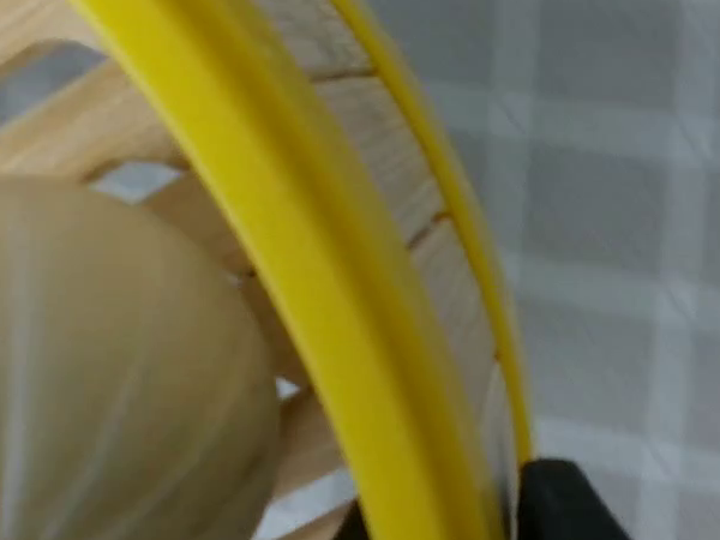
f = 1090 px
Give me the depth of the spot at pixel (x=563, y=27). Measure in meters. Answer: Depth: 0.282 meters.
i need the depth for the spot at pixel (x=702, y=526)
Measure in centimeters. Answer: The spot at pixel (x=702, y=526) sits about 28.0 centimeters away.
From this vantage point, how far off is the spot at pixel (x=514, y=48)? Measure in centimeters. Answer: 28.7 centimeters.
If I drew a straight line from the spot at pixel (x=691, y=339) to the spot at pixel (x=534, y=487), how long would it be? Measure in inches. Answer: Approximately 7.3 inches.
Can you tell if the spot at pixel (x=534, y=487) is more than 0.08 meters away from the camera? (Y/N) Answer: Y
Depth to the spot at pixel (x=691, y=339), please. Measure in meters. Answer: Roughly 0.278 meters from the viewpoint.
